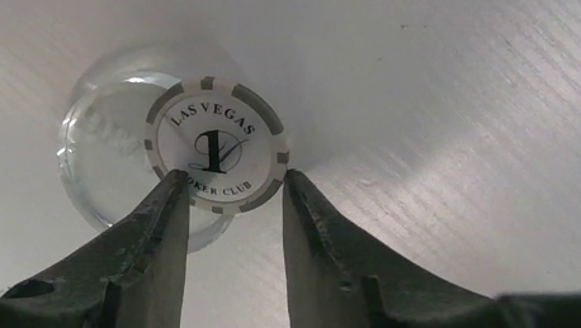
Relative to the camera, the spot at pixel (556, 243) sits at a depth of 15.7 centimetres.
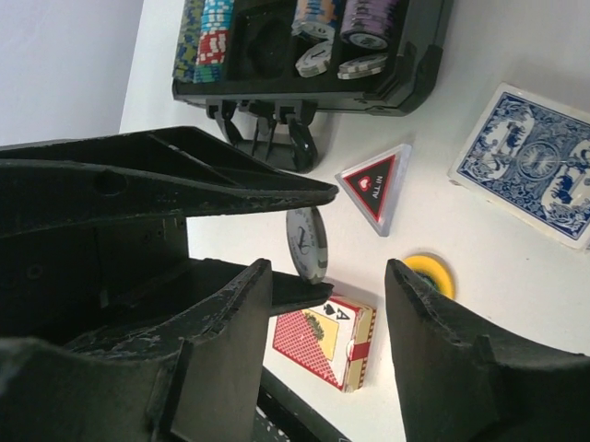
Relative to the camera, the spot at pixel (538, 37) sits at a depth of 23.0 centimetres.
